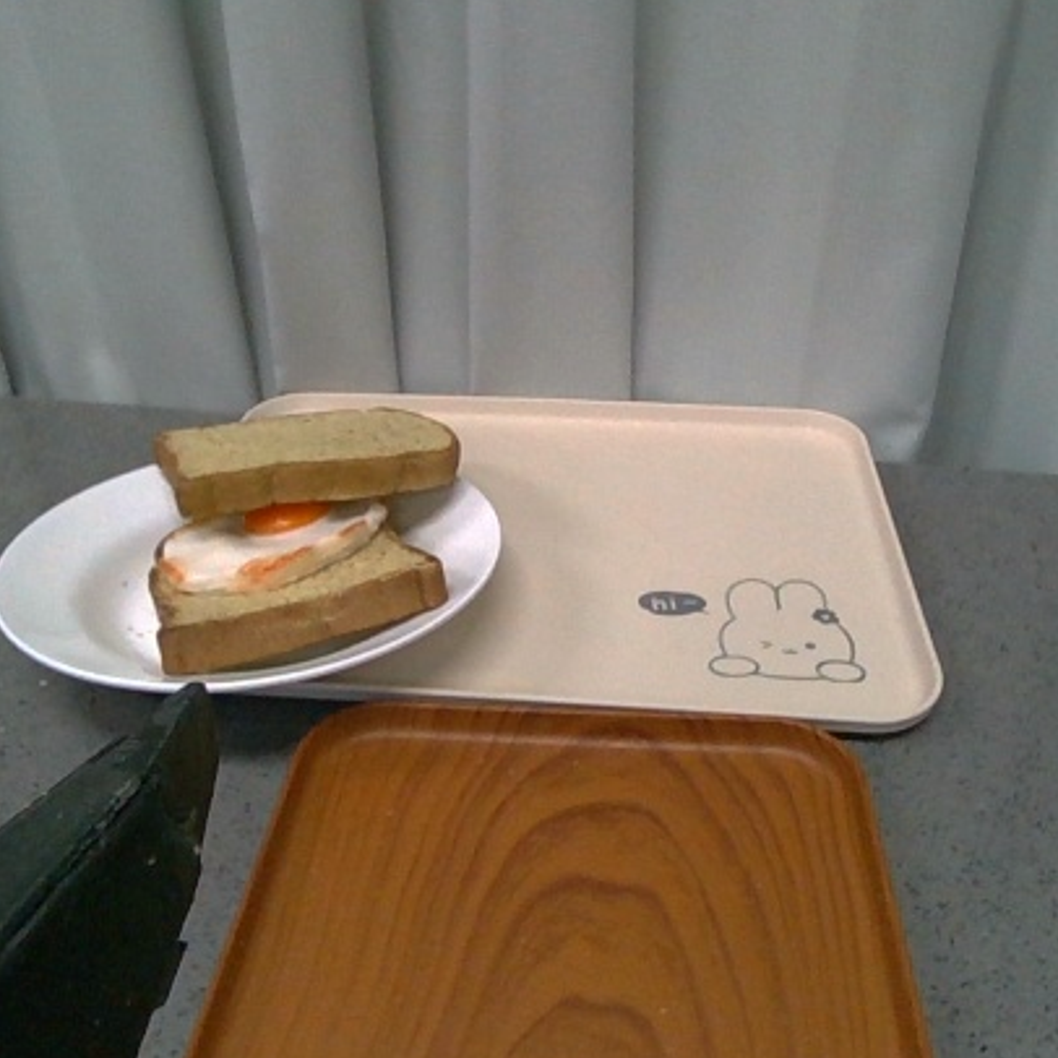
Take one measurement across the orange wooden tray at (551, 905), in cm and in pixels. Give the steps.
Actual span ≈ 22.4 cm
Opposite edges: (246, 896), (892, 896)
Apparent span = 892 - 246 = 646 px
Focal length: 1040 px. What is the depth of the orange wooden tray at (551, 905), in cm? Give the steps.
Depth = focal length · actual span / apparent span = 1040 · 22.4 / 646 = 36.1 cm
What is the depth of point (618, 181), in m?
0.571
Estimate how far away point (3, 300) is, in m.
0.695
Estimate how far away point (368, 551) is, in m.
0.462
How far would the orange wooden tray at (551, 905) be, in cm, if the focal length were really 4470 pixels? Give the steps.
Depth = focal length · actual span / apparent span = 4470 · 22.4 / 646 = 155.0 cm
